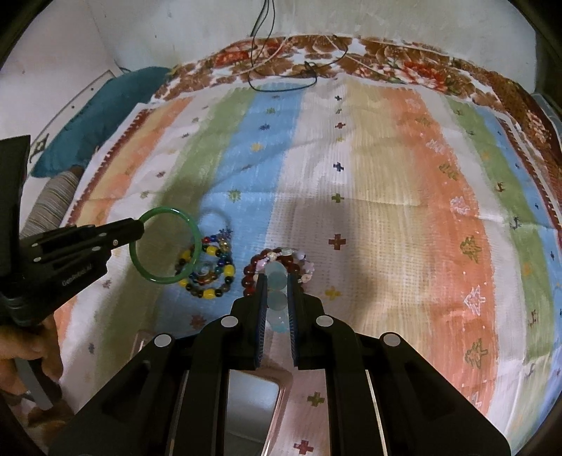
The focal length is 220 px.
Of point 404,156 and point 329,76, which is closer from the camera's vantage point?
point 404,156

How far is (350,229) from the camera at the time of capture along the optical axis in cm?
23.8

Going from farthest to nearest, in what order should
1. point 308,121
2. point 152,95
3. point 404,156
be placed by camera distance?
point 152,95 → point 308,121 → point 404,156

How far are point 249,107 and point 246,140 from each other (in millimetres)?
127

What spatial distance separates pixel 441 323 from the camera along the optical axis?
0.167 meters

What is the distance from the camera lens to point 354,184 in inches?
10.57

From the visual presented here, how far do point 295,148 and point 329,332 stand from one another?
0.296 m

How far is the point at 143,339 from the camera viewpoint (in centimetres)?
15.4

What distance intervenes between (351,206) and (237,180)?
0.164 meters

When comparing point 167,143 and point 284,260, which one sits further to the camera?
point 167,143

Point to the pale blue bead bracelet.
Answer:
(276, 281)

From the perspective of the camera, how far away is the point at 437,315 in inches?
6.76

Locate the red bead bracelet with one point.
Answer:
[251, 272]

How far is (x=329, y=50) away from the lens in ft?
1.684

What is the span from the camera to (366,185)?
26.5cm

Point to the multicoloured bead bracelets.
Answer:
(211, 267)

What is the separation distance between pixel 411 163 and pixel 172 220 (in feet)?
1.222

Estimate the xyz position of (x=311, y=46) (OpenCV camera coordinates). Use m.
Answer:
(0.108, -0.629, 0.538)

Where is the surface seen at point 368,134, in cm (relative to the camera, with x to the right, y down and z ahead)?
(15.0, -16.0, 31.9)

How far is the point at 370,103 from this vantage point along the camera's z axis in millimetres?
372
